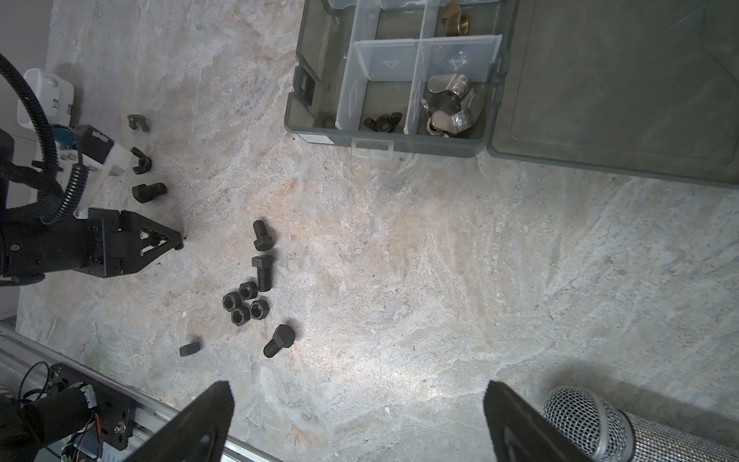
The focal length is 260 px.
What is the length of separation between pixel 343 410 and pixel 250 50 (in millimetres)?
448

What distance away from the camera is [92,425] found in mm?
417

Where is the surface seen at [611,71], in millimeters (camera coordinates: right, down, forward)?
(224, -146, 229)

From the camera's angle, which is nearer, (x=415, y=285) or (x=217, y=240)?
(x=415, y=285)

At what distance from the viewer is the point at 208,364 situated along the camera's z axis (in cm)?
36.2

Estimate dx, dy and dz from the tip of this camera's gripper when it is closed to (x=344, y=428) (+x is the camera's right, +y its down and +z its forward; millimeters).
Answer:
(-13, 146, 207)

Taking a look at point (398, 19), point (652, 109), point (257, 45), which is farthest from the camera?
point (257, 45)

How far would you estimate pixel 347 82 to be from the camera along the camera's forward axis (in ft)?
0.808

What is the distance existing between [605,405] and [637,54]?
27.5cm

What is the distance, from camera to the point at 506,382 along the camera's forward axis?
252 mm

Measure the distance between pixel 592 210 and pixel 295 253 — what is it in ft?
1.005

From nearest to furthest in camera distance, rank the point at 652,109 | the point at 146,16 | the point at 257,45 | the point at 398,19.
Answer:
the point at 652,109 < the point at 398,19 < the point at 257,45 < the point at 146,16

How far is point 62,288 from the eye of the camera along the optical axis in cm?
46.7

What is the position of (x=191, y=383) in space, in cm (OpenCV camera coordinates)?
(-23.8, 18.1, 37.1)

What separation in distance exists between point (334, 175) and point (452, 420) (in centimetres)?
27.9

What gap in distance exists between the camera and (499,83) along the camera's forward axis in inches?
8.61

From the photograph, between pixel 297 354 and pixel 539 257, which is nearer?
pixel 539 257

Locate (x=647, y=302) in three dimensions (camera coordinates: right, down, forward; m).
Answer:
(0.247, 0.043, 0.221)

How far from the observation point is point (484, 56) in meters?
0.227

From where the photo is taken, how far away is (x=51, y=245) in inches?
10.13

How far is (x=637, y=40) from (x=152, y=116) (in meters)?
0.591

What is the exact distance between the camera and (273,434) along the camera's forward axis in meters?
0.329

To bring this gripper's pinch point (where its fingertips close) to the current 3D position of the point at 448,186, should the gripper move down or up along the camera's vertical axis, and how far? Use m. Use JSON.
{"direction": "up", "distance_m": 0.110}

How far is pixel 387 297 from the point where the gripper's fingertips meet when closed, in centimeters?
19.7

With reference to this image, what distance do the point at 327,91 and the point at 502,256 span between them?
26.4cm

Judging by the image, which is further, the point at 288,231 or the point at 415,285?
the point at 288,231

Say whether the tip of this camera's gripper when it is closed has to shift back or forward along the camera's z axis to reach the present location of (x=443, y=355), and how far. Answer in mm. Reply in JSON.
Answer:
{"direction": "forward", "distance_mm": 175}
